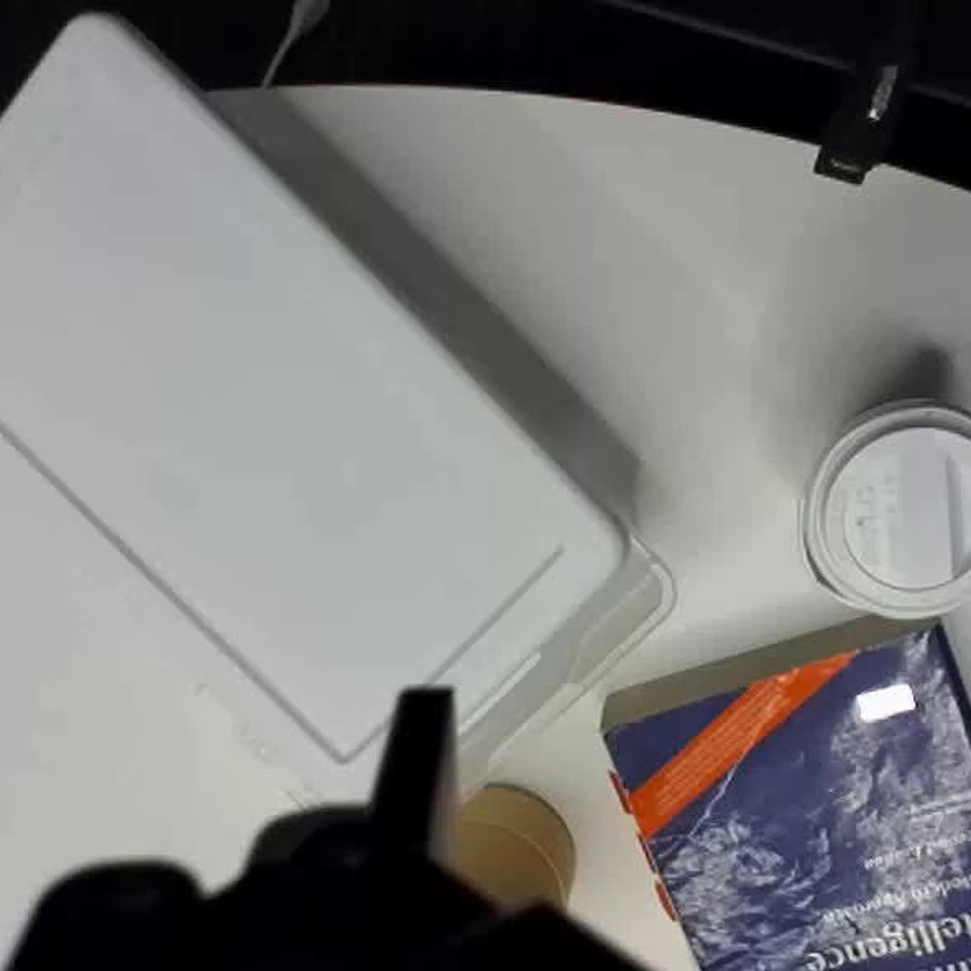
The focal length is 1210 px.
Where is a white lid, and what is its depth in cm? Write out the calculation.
Location: (909, 503)
Edges: (863, 607), (961, 410)
Size in pixels = √((961 - 863)² + (607 - 410)²) = 220 px
Physical size ≈ 9.3 cm
Distance = focal length · physical size / size in pixels = 1210 · 9.3 / 220 = 51.1 cm
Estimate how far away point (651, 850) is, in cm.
68.3
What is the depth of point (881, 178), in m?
0.599
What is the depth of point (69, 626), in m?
0.723
